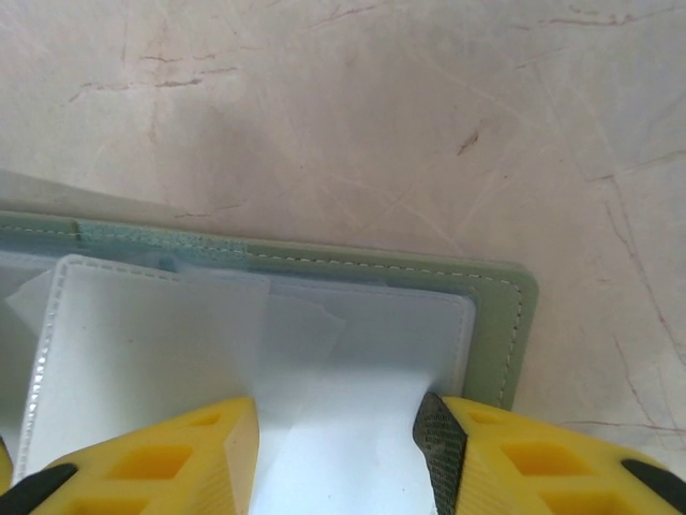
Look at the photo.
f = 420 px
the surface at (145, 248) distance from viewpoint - 0.098m
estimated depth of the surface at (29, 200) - 0.102m
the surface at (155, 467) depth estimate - 0.071m
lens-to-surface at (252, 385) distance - 0.098m
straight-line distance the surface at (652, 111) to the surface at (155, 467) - 0.100m
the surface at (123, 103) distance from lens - 0.087m
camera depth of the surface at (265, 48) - 0.076m
